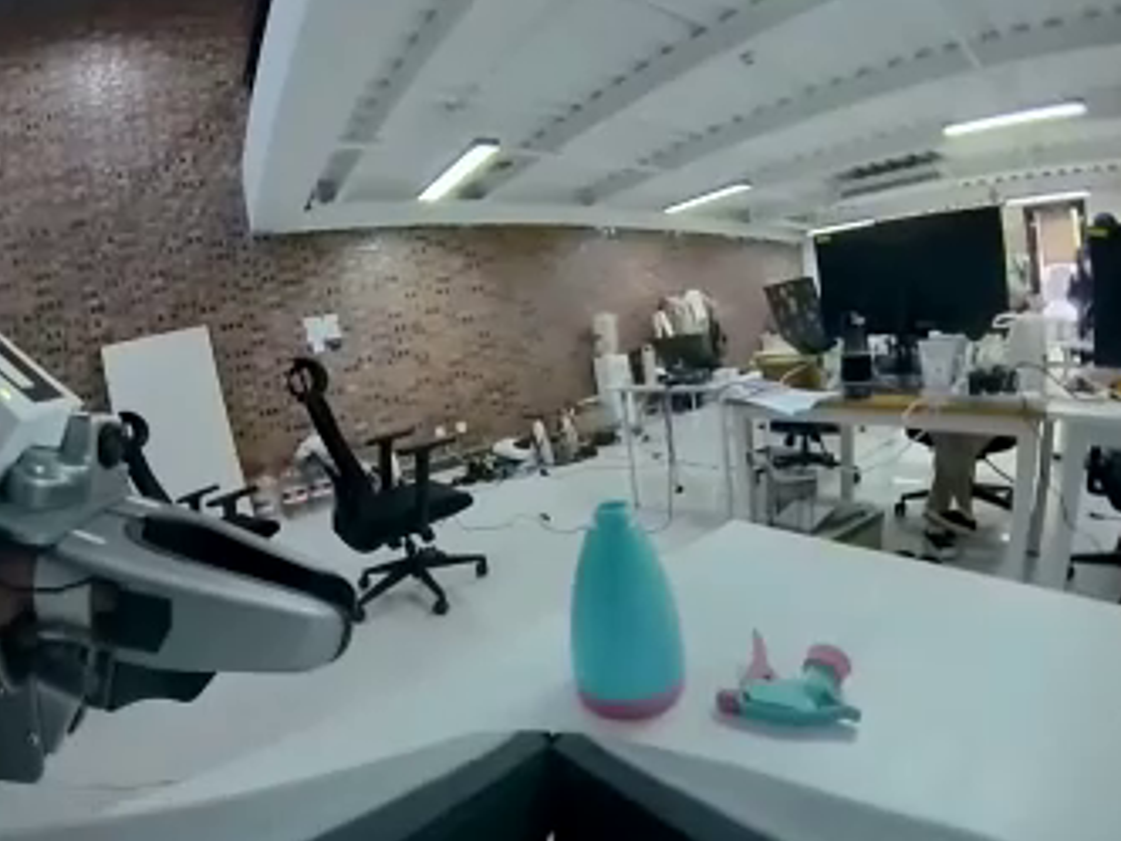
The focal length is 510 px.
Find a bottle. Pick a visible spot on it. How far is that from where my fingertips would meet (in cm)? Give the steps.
Where the fingertips would meet: at (525, 720), depth: about 10.7 cm
Bottle: at (629, 646), depth: about 30.9 cm
Ahead = object depth - fingertip depth = 30.9 - 10.7 = 20.2 cm
Right of the fingertips: about 5.3 cm
Down from the fingertips: about 5.1 cm
Total distance = sqrt(ahead^2 + right^2 + down^2) = sqrt(20.2^2 + 5.3^2 + 5.1^2) = 21.5 cm
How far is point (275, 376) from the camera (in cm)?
383.1
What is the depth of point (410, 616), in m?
2.053
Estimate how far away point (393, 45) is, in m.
2.225
